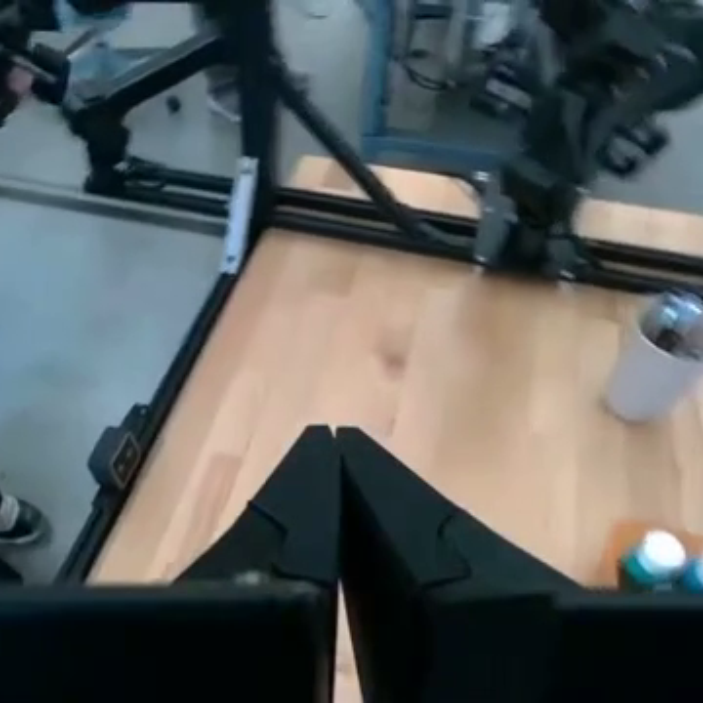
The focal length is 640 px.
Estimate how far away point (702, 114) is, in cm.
270.4
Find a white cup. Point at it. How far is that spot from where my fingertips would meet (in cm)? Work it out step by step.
Where the fingertips would meet: at (339, 456), depth ≈ 10.9 cm
White cup: at (657, 373), depth ≈ 60.7 cm
Forward = object depth - fingertip depth = 60.7 - 10.9 = 49.8 cm
Right of the fingertips ≈ 35.4 cm
Down from the fingertips ≈ 0.6 cm
Distance = √(forward² + right² + down²) = √(49.8² + 35.4² + 0.6²) = 61.1 cm
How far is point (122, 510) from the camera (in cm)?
62.7
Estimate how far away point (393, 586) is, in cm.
6.8
